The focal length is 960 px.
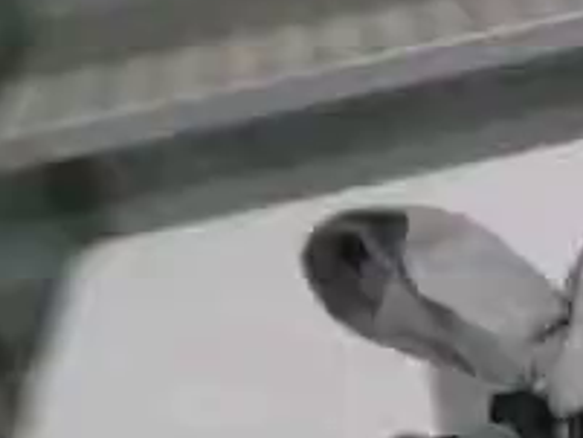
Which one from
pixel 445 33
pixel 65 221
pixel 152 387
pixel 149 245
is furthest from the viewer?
pixel 65 221

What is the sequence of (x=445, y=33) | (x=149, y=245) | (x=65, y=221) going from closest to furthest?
(x=149, y=245) < (x=445, y=33) < (x=65, y=221)

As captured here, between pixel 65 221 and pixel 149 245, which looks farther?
pixel 65 221

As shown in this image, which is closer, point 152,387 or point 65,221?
point 152,387

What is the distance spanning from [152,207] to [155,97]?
1.381ft

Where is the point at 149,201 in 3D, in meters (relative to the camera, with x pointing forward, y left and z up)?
(1.466, 0.198, 0.027)

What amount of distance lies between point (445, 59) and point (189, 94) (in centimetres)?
27.2

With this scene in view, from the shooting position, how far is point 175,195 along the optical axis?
1.465 metres

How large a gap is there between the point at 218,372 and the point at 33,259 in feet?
2.754

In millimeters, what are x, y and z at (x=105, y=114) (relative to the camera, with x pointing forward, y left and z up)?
(1055, 187, 110)

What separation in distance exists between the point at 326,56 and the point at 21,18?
48.1 centimetres

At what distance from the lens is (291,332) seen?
21.76 inches

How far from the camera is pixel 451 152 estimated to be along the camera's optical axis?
1.452m

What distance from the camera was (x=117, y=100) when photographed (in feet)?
3.537

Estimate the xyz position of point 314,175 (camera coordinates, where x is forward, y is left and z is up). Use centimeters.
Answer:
(146.3, -3.9, 6.6)

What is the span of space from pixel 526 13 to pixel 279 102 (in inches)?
11.61

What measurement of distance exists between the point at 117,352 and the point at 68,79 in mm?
644

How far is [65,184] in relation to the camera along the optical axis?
4.673 feet

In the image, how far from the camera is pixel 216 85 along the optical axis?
1.055 meters

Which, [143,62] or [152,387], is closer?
[152,387]

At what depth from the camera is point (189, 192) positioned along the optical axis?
1.465m

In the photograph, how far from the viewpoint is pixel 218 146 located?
1447 mm

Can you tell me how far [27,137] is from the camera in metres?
1.055
